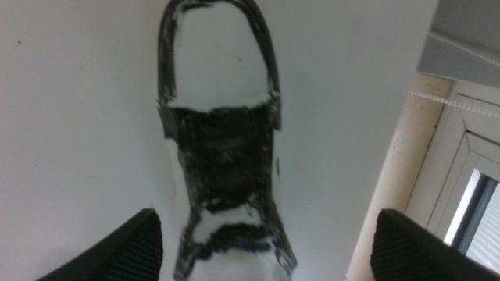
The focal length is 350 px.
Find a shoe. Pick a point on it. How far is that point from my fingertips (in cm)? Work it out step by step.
Where the fingertips would meet: pixel (266, 237), depth: about 11.9 cm
Shoe: pixel (223, 148), depth: about 13.0 cm
Ahead = object depth - fingertip depth = 13.0 - 11.9 = 1.1 cm
Right of the fingertips: about -1.5 cm
Down from the fingertips: about -3.0 cm
Distance = sqrt(ahead^2 + right^2 + down^2) = sqrt(1.1^2 + (-1.5)^2 + (-3.0)^2) = 3.5 cm
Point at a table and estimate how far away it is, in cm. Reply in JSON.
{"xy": [70, 117], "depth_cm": 16.6}
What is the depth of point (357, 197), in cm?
19.3
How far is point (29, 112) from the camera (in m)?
0.16
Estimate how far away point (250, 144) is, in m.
0.13
